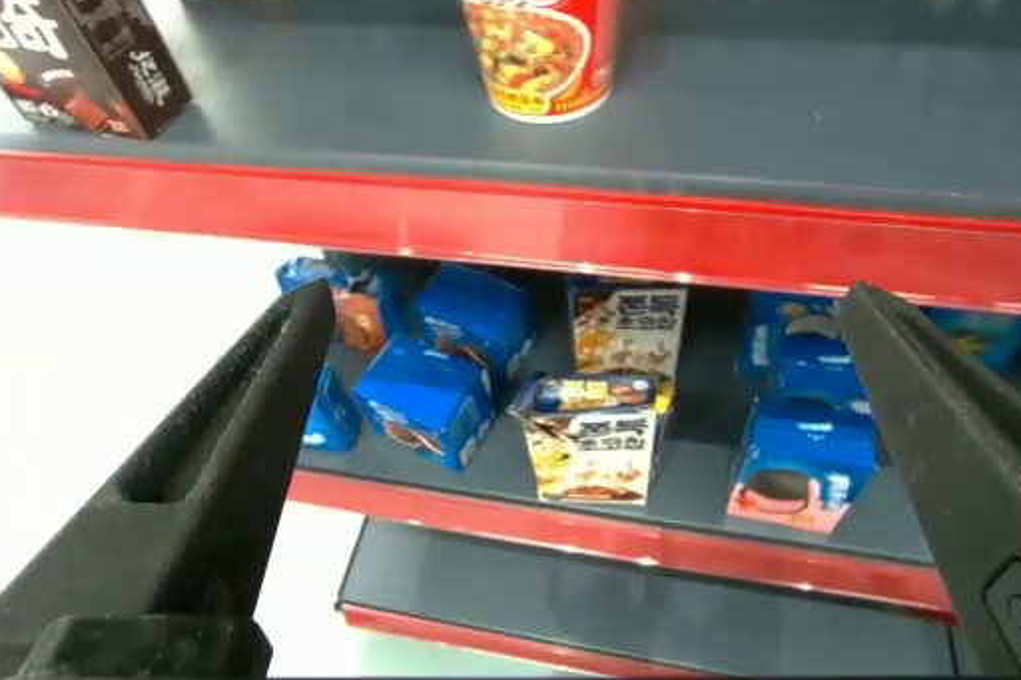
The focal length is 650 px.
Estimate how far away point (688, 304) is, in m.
0.793
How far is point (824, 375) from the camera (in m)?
0.567
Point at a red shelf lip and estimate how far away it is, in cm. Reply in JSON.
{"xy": [836, 573], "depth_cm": 62.6}
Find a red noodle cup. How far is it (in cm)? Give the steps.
Pixel: (539, 12)
Edge pixels: (477, 47), (615, 47)
Span in the image = 615 - 477 = 138 px
Physical span: about 6.5 cm
Depth = focal length * physical span / span in the image = 650 * 6.5 / 138 = 30.6 cm
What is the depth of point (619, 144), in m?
0.314
